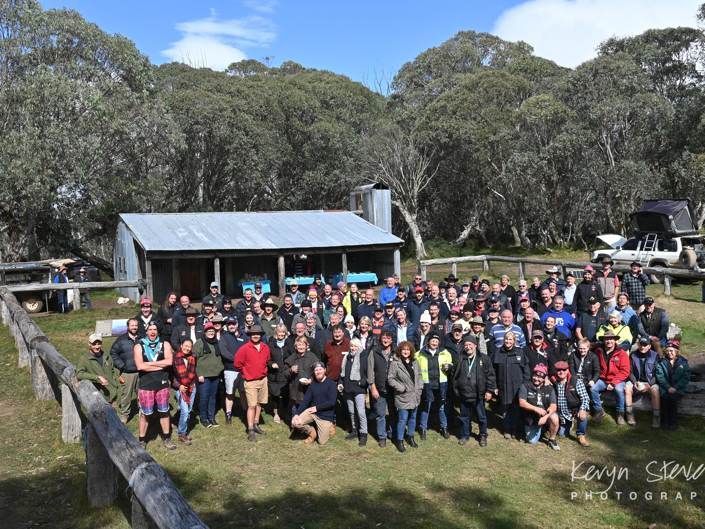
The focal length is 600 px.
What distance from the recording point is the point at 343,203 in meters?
39.8

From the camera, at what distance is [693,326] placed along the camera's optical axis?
517 inches

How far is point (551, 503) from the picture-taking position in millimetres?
6440

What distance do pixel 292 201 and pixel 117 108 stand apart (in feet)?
46.5

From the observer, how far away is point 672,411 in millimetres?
8329

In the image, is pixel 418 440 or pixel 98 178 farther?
pixel 98 178

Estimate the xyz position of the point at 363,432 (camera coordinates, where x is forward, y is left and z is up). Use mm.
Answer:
(8202, -155, -2308)

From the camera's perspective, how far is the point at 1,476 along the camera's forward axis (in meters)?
6.27

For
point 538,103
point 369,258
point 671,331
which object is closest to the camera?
point 671,331

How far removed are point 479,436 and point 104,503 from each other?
4.83m

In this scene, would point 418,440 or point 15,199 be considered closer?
point 418,440

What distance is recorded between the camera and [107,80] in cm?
2745

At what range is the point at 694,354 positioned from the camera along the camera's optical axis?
1131 centimetres

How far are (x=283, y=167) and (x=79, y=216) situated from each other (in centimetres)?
1341

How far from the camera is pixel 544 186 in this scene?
3170 cm

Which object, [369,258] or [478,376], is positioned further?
[369,258]

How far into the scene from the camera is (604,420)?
343 inches

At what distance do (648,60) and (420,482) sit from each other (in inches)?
1335

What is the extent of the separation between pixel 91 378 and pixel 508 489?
539 cm

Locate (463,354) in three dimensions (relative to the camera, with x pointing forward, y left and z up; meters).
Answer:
(8.05, -1.50, -1.21)

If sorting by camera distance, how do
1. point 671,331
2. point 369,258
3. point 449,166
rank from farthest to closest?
point 449,166 → point 369,258 → point 671,331

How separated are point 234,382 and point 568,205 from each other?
27.9 metres

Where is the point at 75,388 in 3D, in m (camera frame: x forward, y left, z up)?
(6.59, 3.03, -1.35)
